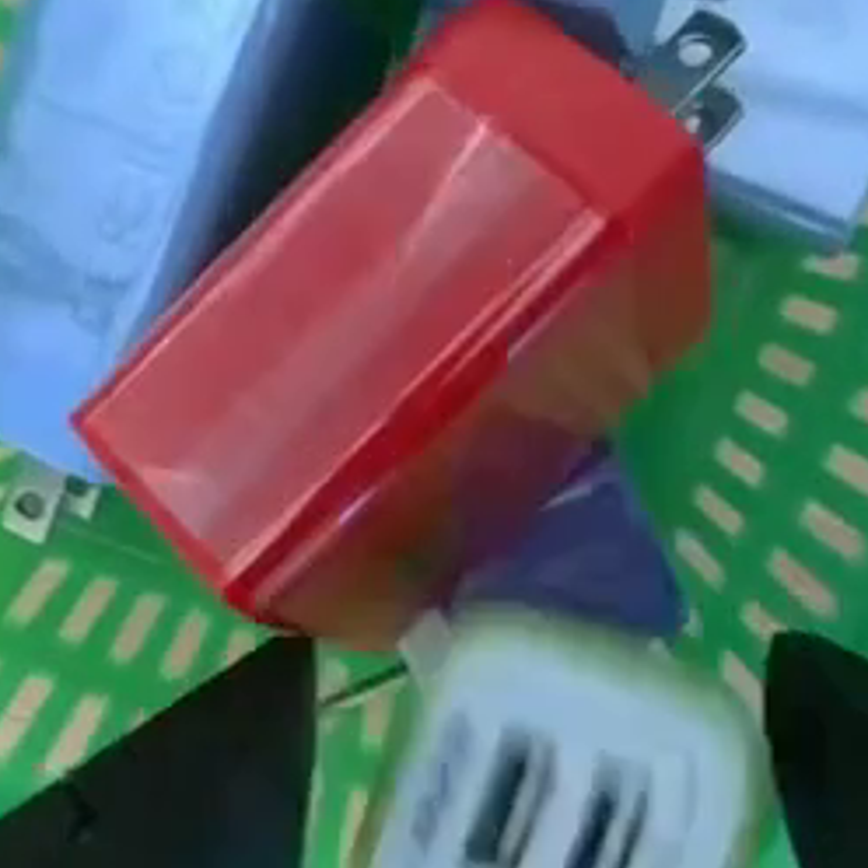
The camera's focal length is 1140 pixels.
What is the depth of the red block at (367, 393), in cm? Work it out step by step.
Physical size ≈ 5.2 cm
Endpoints: (200, 572), (646, 98)
Size in pixels = √((646 - 200)² + (572 - 98)²) = 651 px
Depth = focal length · physical size / size in pixels = 1140 · 5.2 / 651 = 9.1 cm
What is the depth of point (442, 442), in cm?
9.1
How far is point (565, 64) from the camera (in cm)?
9.0
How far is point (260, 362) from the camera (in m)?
0.09
